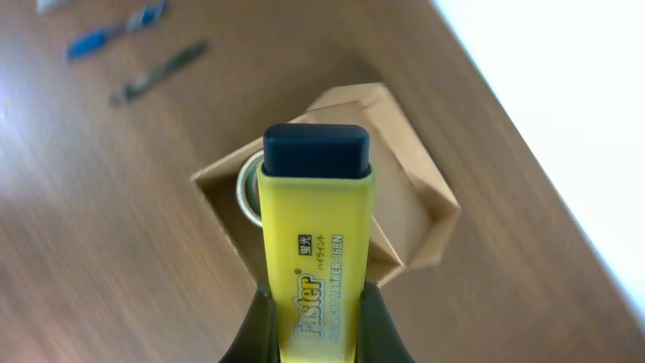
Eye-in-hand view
[request] If I'm looking through this camera, how far away is the spot at pixel (118, 270)?
(A) 14.8 inches
(B) 21.6 inches
[reply] (A) 14.8 inches
[request] How much distance separates the camera from the spot at pixel (530, 253)?
(A) 6.2 inches
(B) 18.9 inches
(C) 10.8 inches
[reply] (B) 18.9 inches
[request] So how far away from us is the spot at pixel (295, 244) in this picture?
(A) 2.9 inches
(B) 5.0 inches
[reply] (A) 2.9 inches
[request] Camera-wise, the spot at pixel (123, 21) or the spot at pixel (279, 276), which is closer?
(A) the spot at pixel (279, 276)
(B) the spot at pixel (123, 21)
[reply] (A) the spot at pixel (279, 276)
[request] 10 inches: is the spot at pixel (514, 89) farther than that from the camera?
(A) No
(B) Yes
[reply] (B) Yes
[request] Check whether the distance from the camera to the spot at pixel (377, 34) exceeds 8 inches.
(A) Yes
(B) No
[reply] (A) Yes
